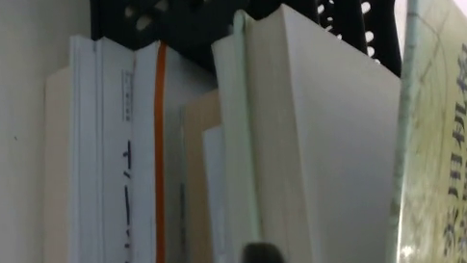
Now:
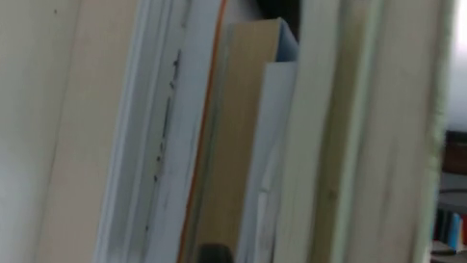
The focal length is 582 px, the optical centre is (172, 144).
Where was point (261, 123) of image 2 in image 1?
[211, 187]
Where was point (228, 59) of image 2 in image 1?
[182, 136]
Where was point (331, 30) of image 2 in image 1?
[242, 82]
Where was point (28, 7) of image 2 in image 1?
out of view
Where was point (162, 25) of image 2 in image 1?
[100, 124]
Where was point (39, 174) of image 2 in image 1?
out of view
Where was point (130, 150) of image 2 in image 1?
[88, 244]
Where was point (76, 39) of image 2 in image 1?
[45, 157]
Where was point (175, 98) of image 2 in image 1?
[132, 185]
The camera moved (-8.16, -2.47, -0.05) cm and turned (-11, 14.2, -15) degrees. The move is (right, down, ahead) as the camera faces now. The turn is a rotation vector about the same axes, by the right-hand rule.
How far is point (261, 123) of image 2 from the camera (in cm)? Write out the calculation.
Match in image 1: (211, 187)
Lens distortion: small
With the camera's turn undone = (211, 187) rotated by (11, -14.2, 15) degrees = (69, 65)
Parallax in x = 69 - 261 = -192 px
Pixels from centre = 69 - 172 = -103 px
Depth = (focal length * move right - pixels from centre * move ahead) / parallax = (582 * (-8.16) - (-103) * (-0.05)) / (-192) = (-4749.12 - 5.15) / (-192) = -4754.27 / (-192) = 24.8 cm
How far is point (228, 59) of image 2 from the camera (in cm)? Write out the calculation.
Match in image 1: (182, 136)
Lens distortion: small
With the camera's turn undone = (182, 136) rotated by (11, -14.2, 15) degrees = (52, 5)
Parallax in x = 52 - 228 = -176 px
Pixels from centre = 52 - 172 = -120 px
Depth = (focal length * move right - pixels from centre * move ahead) / parallax = (582 * (-8.16) - (-120) * (-0.05)) / (-176) = (-4749.12 - 6) / (-176) = -4755.12 / (-176) = 27.0 cm
